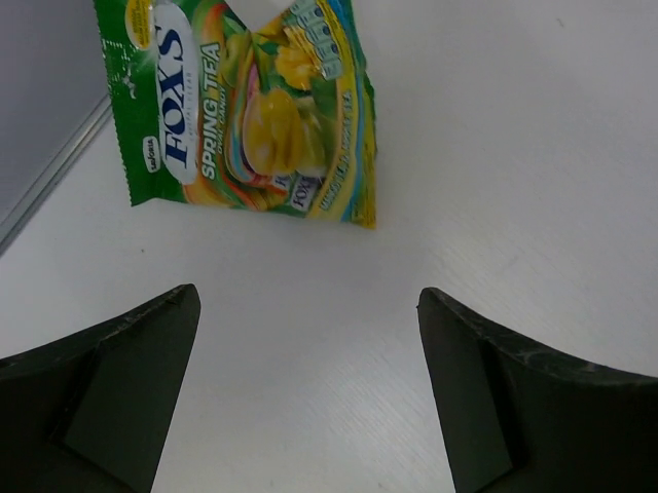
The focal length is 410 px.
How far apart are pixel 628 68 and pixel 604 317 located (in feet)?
0.463

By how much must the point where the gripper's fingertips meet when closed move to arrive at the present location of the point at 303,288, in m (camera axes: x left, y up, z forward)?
(0.006, -0.008, 0.112)

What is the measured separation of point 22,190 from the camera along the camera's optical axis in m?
0.304

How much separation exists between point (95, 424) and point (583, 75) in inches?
10.93

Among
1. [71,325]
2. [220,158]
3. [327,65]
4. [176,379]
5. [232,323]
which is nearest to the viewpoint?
[176,379]

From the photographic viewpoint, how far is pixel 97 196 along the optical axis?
28.2 centimetres

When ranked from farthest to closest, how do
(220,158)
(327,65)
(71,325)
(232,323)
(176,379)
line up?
(71,325)
(232,323)
(220,158)
(327,65)
(176,379)

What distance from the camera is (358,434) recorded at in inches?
10.32

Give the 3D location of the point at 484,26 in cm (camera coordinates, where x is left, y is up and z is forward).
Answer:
(-9.5, 13.1, 23.3)

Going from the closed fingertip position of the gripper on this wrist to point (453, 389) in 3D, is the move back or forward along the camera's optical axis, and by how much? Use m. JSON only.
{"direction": "back", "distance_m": 0.039}

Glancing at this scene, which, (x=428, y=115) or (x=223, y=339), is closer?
(x=428, y=115)

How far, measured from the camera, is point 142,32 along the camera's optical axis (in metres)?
0.204

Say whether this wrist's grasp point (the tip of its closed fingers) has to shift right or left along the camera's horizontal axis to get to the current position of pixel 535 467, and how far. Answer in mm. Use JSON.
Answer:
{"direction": "right", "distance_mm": 43}

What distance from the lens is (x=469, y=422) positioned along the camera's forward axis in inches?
3.90

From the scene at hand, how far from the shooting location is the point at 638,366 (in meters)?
0.231

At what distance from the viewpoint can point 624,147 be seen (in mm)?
225

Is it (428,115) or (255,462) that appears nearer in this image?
(428,115)

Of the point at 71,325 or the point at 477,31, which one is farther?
the point at 71,325

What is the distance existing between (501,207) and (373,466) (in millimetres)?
183

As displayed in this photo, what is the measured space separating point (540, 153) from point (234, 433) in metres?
0.265

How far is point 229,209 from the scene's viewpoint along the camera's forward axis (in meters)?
0.266

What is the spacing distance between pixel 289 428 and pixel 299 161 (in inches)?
6.98

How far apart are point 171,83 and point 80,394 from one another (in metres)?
0.182

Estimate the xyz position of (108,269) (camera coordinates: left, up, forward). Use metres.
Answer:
(0.151, -0.014, 0.284)

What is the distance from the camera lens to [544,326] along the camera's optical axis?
0.782ft

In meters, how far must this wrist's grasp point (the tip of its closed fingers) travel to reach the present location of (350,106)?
0.102

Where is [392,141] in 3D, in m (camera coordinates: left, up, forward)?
(-0.043, 0.067, 0.246)
